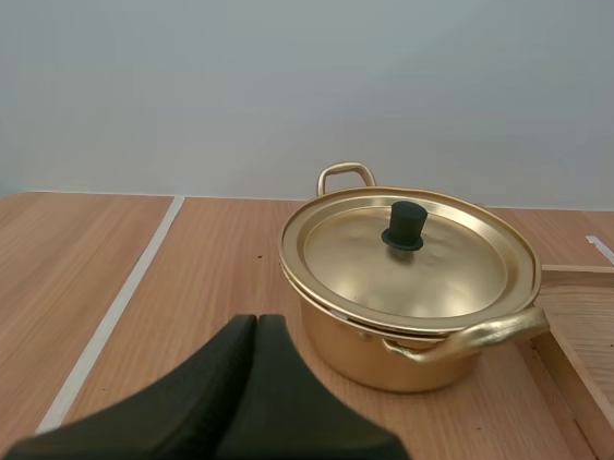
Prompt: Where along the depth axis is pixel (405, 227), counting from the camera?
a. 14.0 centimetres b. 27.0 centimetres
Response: b

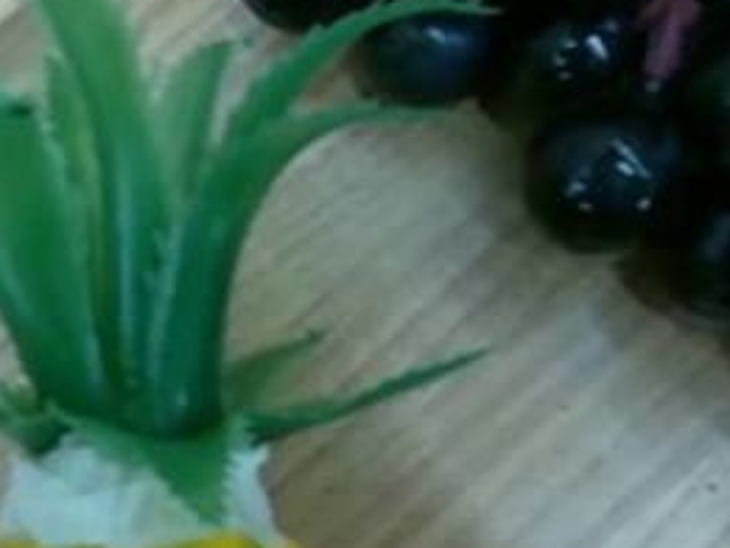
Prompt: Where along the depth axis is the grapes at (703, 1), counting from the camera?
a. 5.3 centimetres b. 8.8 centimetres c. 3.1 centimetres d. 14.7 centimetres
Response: d

